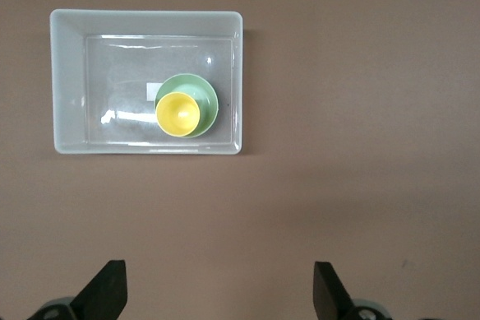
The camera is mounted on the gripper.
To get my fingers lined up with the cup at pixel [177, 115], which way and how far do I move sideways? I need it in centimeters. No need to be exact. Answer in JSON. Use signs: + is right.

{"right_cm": -10}

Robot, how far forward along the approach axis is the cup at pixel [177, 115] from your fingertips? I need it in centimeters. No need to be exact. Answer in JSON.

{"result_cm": 42}

